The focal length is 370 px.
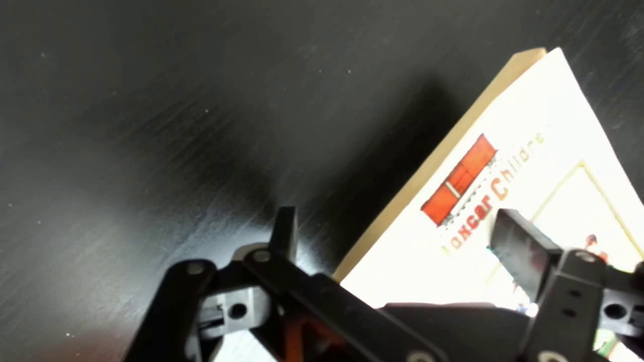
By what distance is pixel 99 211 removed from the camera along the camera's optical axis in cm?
14.6

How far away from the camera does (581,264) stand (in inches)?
4.35

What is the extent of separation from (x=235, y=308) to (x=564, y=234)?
160mm

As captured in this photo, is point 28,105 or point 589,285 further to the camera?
point 28,105

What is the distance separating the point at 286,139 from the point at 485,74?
11.9cm

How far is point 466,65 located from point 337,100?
0.08 meters

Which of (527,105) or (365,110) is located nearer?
(527,105)

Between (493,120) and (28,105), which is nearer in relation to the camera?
(28,105)

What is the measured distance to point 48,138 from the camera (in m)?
0.14

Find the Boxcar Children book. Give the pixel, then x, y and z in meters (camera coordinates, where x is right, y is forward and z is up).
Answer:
(483, 201), at (0.070, 0.163, -0.008)

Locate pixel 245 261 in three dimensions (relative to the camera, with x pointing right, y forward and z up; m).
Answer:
(-0.024, 0.113, -0.024)

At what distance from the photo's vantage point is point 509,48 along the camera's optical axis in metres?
0.21

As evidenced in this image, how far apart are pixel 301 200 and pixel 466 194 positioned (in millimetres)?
74

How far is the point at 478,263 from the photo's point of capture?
0.549ft

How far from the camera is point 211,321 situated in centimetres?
11.0

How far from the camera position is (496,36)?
0.669 ft

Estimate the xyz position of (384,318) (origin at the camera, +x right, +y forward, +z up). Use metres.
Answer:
(0.013, 0.080, -0.029)

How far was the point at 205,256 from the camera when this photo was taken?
0.535 feet
